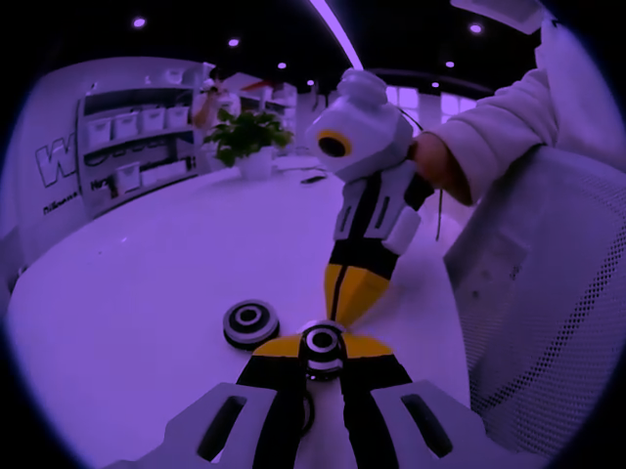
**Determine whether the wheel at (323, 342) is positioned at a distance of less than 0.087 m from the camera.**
no

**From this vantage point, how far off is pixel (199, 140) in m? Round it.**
1.8 m

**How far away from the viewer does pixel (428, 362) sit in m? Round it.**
0.1 m

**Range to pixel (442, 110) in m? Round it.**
3.8 m

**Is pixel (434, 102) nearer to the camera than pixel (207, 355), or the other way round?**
pixel (207, 355)

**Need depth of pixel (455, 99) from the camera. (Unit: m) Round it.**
3.5 m

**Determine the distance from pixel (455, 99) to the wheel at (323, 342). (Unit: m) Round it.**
6.1 m

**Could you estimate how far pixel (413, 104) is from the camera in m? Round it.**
4.0 m

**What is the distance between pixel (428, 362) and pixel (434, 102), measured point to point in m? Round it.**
5.9 m

